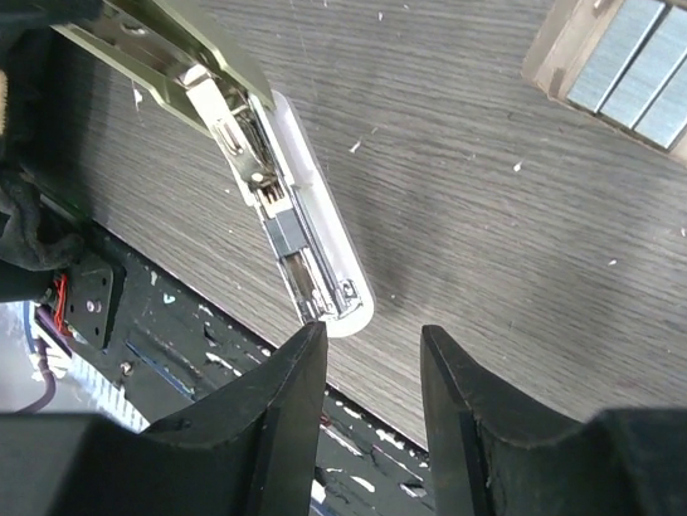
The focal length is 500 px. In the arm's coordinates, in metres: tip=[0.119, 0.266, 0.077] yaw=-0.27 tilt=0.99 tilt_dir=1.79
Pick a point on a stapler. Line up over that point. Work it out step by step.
Stapler: pixel (152, 32)
Going straight down, the gripper lands at: (468, 314)
Offset right in the picture ≈ -0.050 m
Offset up in the picture ≈ 0.090 m
Picture right, in the arm's axes = (cos(yaw), sin(yaw)) = (cos(-0.27), sin(-0.27)) = (0.964, -0.267)
Picture up, in the arm's axes = (-sin(yaw), cos(yaw)) = (0.267, 0.964)
Move = offset right × picture right + offset up × picture up = -0.050 × (0.964, -0.267) + 0.090 × (0.267, 0.964) = (-0.024, 0.100) m
Goal = tip + move = (0.119, 0.266) + (-0.024, 0.100) = (0.095, 0.366) m
Length of the move = √((-0.024)² + 0.100²) = 0.103 m
Lined up already (within 0.02 m)? 0.103 ≥ 0.02, so no
